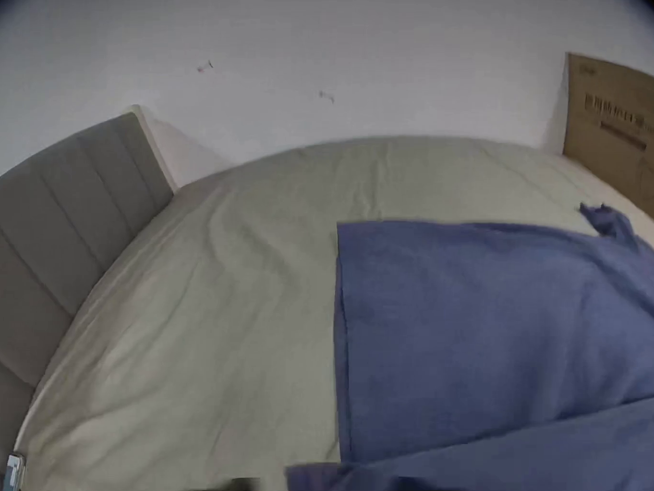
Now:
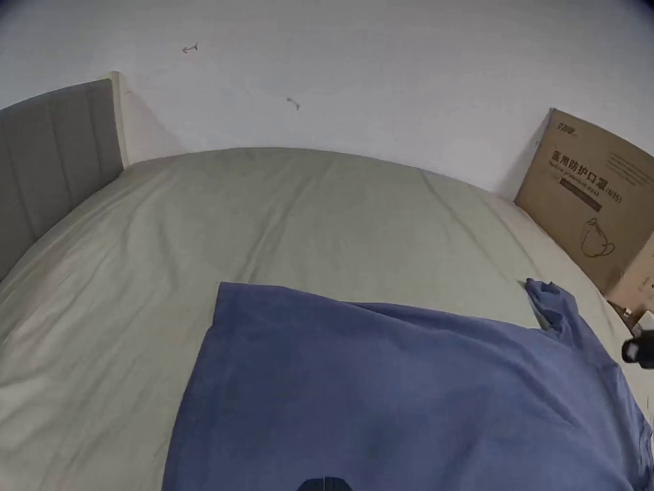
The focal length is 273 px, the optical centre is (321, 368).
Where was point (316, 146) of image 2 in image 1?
[361, 135]
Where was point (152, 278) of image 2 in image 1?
[260, 277]
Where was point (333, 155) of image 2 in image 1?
[381, 140]
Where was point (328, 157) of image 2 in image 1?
[378, 142]
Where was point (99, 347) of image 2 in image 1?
[220, 354]
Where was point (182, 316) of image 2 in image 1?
[313, 307]
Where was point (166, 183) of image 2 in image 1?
[229, 194]
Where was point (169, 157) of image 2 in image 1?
[217, 174]
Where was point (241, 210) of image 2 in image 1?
[326, 201]
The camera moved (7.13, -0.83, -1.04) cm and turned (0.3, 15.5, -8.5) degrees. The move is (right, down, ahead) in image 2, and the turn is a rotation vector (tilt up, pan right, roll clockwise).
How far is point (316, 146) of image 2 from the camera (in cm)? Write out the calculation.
Same point in image 1: (361, 135)
Lens distortion: too large to triangulate
Depth by eye ≈ 70.2 cm
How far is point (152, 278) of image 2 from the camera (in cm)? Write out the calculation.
Same point in image 1: (260, 277)
Lens distortion: too large to triangulate
Depth by eye ≈ 26.6 cm
